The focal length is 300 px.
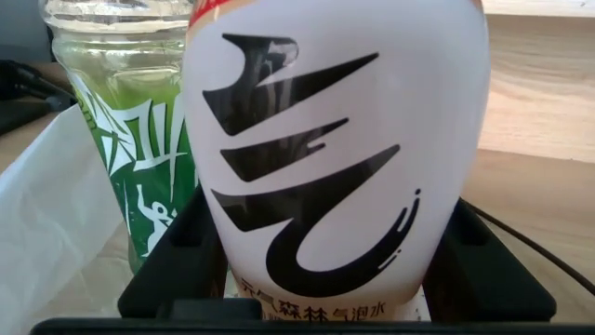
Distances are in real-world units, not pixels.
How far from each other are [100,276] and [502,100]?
1.384 ft

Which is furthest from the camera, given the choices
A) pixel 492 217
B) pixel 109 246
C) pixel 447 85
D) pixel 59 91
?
pixel 59 91

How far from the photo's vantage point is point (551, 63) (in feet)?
1.063

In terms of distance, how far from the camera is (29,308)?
14.9 cm

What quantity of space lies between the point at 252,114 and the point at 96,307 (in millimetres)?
187

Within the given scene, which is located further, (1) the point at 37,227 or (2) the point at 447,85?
(1) the point at 37,227

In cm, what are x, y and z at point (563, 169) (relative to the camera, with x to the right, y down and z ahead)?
(30.3, 0.4, 34.2)

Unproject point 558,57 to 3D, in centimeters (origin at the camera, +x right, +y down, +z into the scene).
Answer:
(27.7, -11.5, 32.0)

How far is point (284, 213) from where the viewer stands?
65mm

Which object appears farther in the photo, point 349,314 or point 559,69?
point 559,69

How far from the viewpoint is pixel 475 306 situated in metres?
0.065

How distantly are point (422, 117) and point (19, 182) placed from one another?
17.5 cm

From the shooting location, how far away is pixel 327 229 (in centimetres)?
6.5

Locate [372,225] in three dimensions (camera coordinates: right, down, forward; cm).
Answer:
(1.6, 1.3, 6.5)

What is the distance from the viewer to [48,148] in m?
0.153

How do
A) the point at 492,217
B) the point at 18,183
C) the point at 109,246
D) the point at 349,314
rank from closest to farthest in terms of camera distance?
the point at 349,314
the point at 18,183
the point at 109,246
the point at 492,217

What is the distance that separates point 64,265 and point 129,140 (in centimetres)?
9.8

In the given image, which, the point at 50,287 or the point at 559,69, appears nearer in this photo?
the point at 50,287

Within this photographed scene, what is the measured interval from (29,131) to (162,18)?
43.5 cm

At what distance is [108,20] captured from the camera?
10.1cm

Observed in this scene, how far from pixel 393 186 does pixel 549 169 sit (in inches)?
15.25

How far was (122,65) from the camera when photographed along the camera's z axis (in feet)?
0.358

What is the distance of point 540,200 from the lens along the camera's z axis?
292mm
